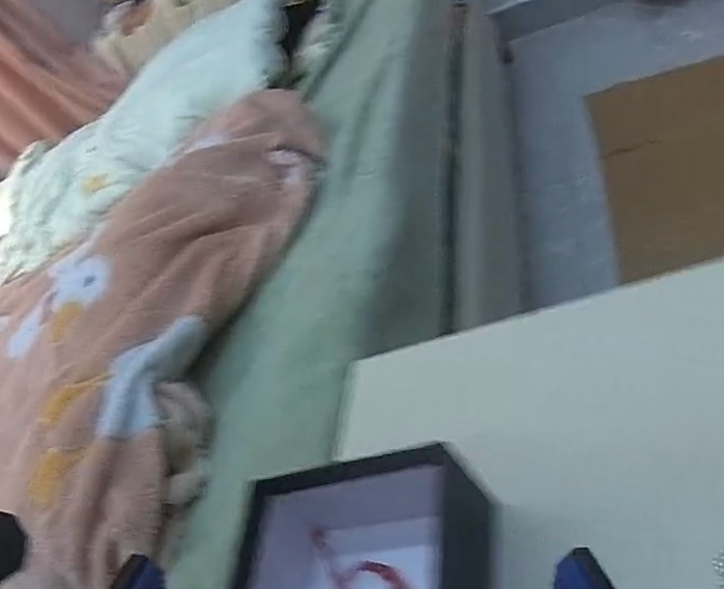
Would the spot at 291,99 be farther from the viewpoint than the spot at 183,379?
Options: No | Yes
Yes

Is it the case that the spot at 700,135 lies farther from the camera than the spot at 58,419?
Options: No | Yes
Yes

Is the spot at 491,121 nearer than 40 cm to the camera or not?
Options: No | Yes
No

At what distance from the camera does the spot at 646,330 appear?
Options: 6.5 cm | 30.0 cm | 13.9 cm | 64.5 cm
30.0 cm

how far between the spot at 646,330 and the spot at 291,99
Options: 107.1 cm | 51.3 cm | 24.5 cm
51.3 cm

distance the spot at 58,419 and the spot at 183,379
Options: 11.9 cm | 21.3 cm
11.9 cm

